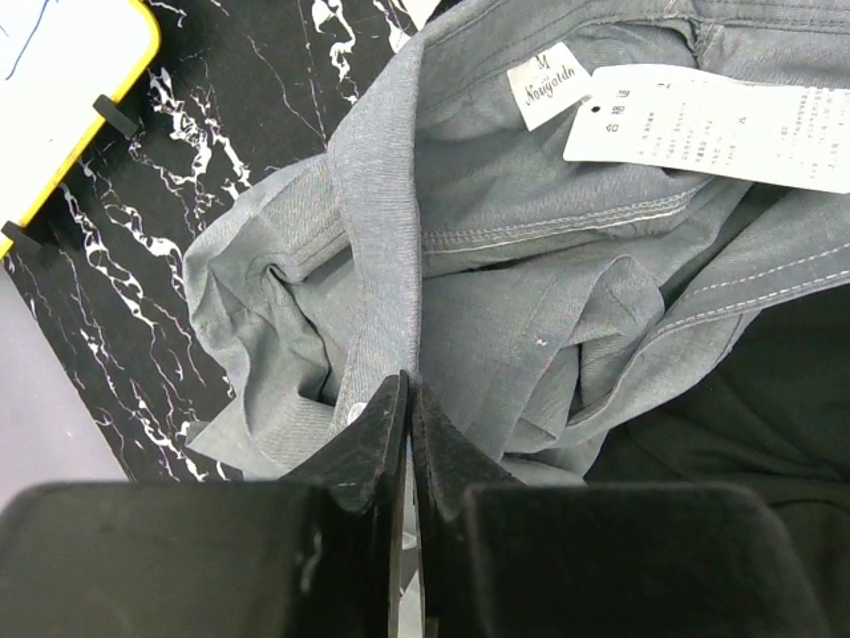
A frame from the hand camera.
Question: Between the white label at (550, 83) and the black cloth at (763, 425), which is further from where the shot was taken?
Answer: The black cloth.

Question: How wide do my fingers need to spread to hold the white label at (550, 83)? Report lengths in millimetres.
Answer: 30 mm.

